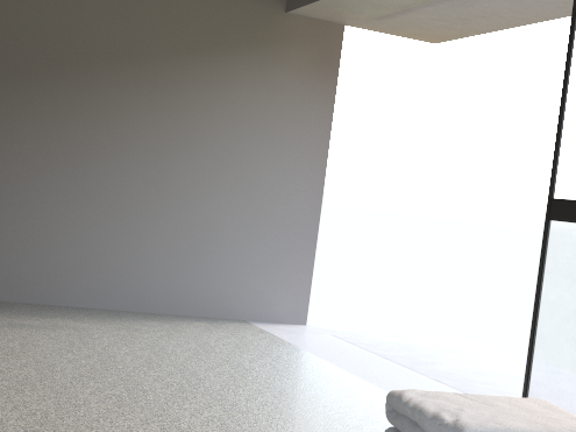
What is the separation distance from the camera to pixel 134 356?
5551 mm

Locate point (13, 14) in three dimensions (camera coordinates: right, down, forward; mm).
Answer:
(-1845, -1357, 7072)

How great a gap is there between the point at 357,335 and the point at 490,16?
2.51m

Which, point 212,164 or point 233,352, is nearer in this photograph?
point 233,352

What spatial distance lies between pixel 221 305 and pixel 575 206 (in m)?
3.96

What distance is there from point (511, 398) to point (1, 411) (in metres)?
2.66

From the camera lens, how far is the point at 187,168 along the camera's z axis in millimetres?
7532

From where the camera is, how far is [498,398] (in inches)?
70.4

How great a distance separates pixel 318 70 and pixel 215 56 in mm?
804

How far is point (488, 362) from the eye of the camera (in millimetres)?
7034

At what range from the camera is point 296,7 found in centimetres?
749

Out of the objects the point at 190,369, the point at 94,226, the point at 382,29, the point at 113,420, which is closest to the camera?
the point at 113,420

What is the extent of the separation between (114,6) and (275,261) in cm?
218

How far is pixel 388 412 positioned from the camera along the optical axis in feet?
5.78

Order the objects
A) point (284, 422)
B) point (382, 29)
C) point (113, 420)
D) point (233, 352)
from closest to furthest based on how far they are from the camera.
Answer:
1. point (113, 420)
2. point (284, 422)
3. point (233, 352)
4. point (382, 29)

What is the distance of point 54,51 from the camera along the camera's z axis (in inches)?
282

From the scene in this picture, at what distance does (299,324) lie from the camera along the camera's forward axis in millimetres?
7897

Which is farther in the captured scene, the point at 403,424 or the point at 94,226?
the point at 94,226

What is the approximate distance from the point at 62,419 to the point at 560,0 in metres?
3.82

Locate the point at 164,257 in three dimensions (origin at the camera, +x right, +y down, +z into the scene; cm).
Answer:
(-89, 30, 752)

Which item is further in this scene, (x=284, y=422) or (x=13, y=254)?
(x=13, y=254)

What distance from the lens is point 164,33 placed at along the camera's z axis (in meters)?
7.42

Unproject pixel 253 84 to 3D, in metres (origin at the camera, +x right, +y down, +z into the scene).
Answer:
(-0.26, -0.97, 7.66)
